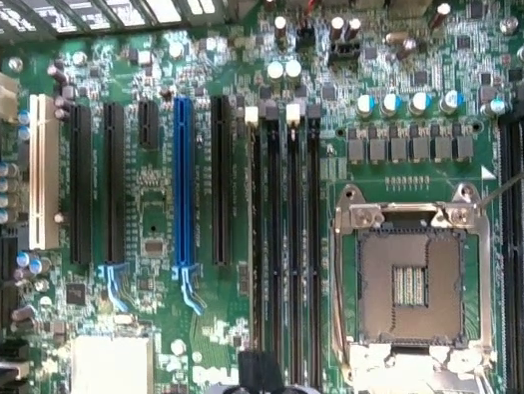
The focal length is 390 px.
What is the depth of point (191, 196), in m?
0.214
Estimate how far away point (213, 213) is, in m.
0.212
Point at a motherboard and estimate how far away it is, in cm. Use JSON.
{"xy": [271, 180], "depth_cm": 21.0}
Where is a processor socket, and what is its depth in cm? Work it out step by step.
Pixel: (409, 267)
Endpoints: (411, 230), (411, 345)
Size in the image = 345 − 230 = 115 px
True size ≈ 5.8 cm
Depth = focal length × true size ÷ size in the image = 390 × 5.8 ÷ 115 = 19.7 cm
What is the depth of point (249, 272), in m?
0.209
